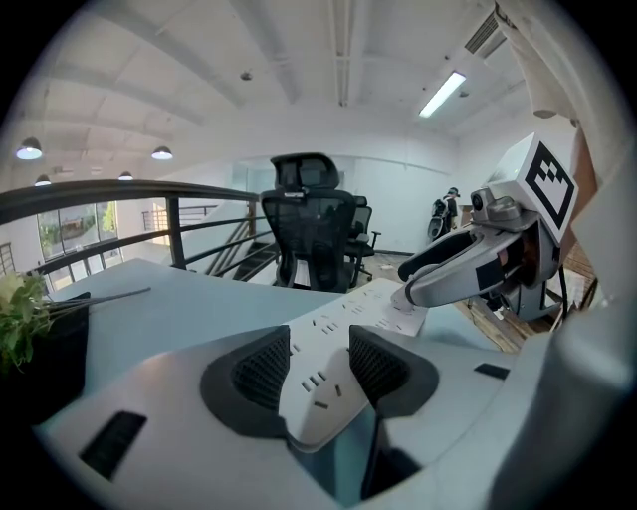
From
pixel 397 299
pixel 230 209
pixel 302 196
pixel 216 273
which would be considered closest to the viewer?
pixel 397 299

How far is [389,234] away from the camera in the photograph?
344.8 centimetres

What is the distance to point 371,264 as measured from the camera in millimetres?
2761

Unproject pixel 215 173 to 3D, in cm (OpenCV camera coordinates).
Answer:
(-288.1, -215.0, 330.8)

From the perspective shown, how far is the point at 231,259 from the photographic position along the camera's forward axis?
2.968 meters

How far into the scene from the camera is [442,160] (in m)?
2.736

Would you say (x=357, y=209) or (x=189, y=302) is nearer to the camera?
(x=189, y=302)

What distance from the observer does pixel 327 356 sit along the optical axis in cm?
9.6

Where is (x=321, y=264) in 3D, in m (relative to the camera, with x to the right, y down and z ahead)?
(0.002, 0.065, 0.838)

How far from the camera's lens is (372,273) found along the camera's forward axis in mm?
2335

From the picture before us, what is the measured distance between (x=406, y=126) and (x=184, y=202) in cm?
644.2

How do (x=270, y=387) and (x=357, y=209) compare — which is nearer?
(x=270, y=387)

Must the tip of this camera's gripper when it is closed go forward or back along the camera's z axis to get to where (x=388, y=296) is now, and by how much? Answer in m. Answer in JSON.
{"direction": "forward", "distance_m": 0.069}

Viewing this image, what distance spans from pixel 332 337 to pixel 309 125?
401.6 centimetres

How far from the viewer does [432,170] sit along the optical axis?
2862mm

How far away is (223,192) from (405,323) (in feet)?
3.796

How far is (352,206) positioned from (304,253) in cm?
35.6

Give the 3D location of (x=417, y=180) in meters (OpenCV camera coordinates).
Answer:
(2.261, -1.702, 2.995)

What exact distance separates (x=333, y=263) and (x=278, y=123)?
3.843 metres

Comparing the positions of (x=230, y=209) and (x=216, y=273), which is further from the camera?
(x=230, y=209)

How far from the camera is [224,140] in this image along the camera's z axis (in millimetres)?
2962

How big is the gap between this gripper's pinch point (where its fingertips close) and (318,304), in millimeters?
103

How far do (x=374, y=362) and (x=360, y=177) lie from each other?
3632mm

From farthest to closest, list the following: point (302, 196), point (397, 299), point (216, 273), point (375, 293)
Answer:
point (216, 273)
point (302, 196)
point (375, 293)
point (397, 299)

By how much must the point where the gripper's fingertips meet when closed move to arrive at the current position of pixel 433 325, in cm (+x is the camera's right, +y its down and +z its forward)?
(13.7, 4.1, 4.7)

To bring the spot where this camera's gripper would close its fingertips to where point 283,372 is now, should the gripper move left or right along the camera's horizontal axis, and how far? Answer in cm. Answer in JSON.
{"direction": "left", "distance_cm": 3.4}

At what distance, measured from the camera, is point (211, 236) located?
90.71 inches
